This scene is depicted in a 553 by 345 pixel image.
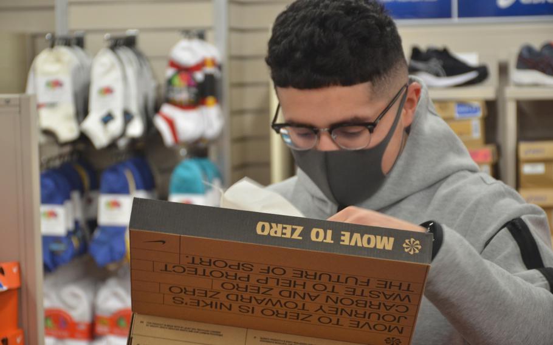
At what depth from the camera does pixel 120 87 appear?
3.68 meters

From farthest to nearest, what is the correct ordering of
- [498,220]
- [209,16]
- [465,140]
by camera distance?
[209,16]
[465,140]
[498,220]

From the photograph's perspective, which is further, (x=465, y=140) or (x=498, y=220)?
(x=465, y=140)

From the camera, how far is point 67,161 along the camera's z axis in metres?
4.03

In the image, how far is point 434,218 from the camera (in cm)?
146

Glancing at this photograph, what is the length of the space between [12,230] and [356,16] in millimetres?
824

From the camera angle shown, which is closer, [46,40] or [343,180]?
[343,180]

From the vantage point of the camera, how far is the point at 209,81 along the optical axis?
12.3ft

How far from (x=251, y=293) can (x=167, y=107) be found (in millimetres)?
2882

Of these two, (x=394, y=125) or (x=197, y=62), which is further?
(x=197, y=62)

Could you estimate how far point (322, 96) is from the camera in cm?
137

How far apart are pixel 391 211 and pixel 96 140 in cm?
246

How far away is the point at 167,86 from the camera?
3750mm

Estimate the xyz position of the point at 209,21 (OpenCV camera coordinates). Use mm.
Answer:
(-393, -883, 4035)

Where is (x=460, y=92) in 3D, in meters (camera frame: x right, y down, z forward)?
(0.84, -0.37, 3.16)

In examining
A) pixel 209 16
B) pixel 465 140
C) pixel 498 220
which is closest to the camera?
pixel 498 220

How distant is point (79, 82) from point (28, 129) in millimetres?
2482

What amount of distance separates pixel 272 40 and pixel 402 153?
0.37m

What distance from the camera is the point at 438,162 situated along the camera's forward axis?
4.89 ft

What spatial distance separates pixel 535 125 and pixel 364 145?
238cm

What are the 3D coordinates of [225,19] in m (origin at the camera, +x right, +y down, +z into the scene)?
(-0.30, -0.88, 3.99)

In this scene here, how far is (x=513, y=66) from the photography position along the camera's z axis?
3.31 meters

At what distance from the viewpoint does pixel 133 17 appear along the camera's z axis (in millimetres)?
4168
